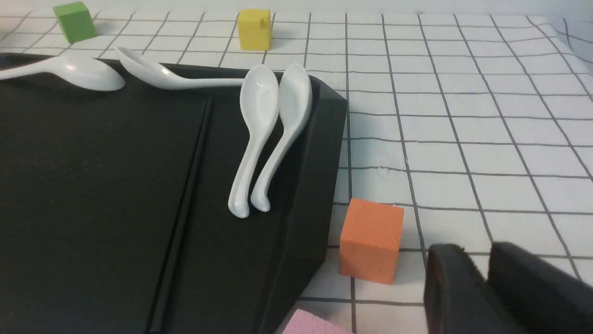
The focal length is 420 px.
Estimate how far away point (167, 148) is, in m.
0.358
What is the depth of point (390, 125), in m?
0.382
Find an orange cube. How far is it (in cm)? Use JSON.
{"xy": [370, 238], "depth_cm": 24.2}
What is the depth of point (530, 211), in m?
0.308
